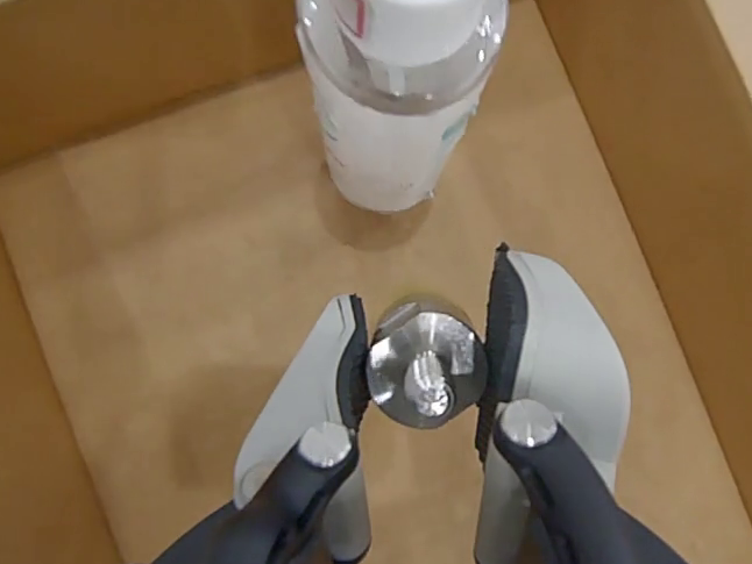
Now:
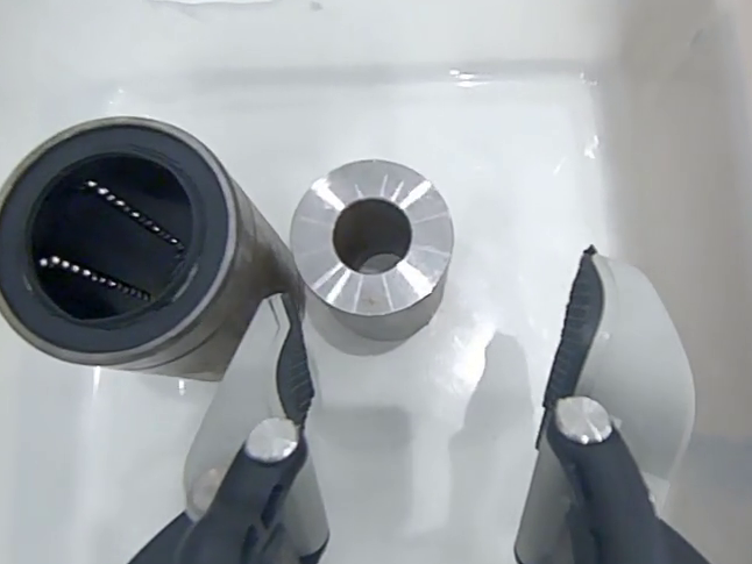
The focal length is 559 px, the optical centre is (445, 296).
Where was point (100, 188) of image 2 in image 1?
out of view
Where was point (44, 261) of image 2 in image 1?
out of view
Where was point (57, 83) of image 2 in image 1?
out of view
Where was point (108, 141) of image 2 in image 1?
out of view
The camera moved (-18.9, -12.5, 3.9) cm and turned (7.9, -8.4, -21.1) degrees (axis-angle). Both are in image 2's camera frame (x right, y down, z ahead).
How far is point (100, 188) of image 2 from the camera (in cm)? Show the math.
Same point in image 1: out of view, so can't triangulate
Depth ~ 12.3 cm
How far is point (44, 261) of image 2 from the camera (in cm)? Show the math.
Same point in image 1: out of view, so can't triangulate
Depth ~ 11.4 cm
